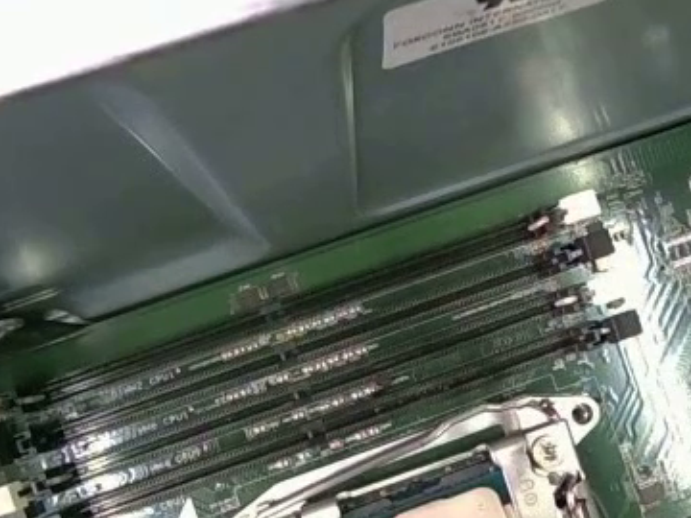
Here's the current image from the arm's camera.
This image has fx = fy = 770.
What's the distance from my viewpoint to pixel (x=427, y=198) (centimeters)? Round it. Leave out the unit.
19
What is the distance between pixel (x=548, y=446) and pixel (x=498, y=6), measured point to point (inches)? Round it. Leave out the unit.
5
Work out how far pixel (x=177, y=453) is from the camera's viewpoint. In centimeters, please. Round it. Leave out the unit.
19
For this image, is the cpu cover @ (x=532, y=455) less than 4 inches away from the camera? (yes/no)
No
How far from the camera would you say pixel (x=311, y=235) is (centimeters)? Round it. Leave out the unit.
18
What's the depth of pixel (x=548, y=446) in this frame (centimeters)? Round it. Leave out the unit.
18
